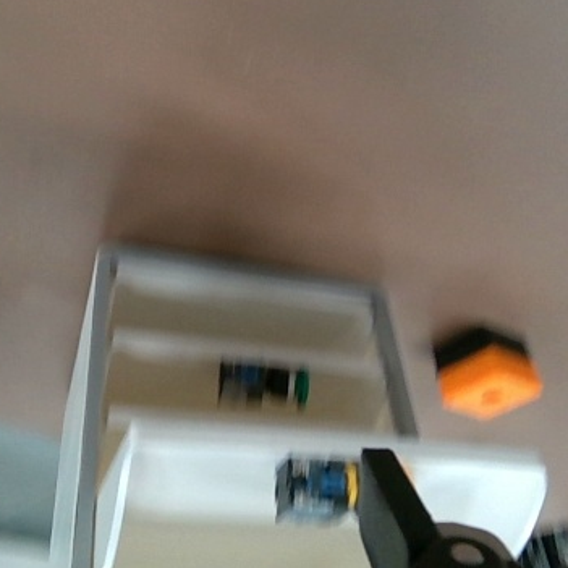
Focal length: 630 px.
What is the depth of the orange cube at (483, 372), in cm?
68.4
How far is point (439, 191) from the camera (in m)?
0.51
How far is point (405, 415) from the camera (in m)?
0.55
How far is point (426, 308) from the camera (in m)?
0.65
